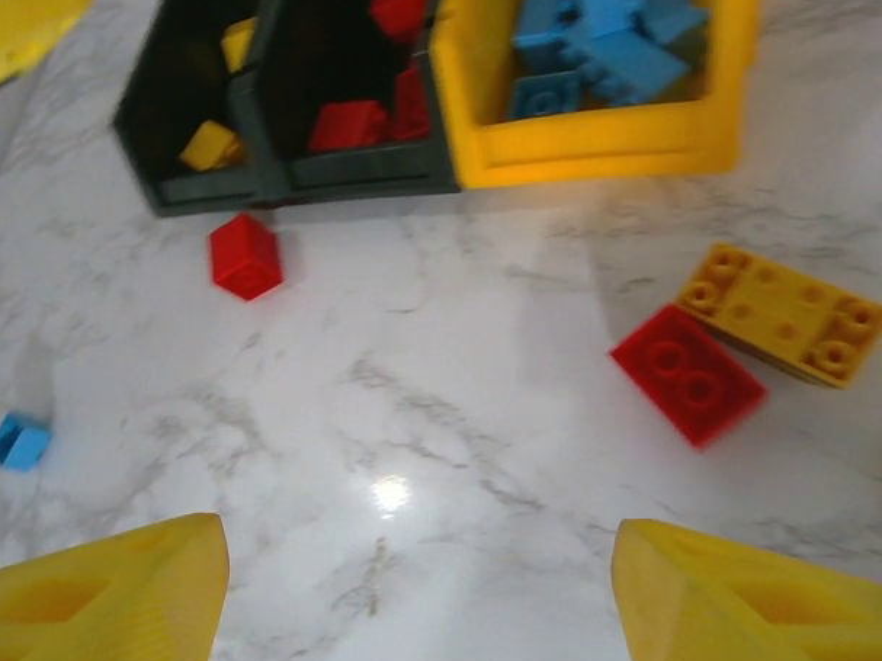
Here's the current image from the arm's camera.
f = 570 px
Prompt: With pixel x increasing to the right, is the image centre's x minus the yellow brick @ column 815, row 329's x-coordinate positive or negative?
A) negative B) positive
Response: A

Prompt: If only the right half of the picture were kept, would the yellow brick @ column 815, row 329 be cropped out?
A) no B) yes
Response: A

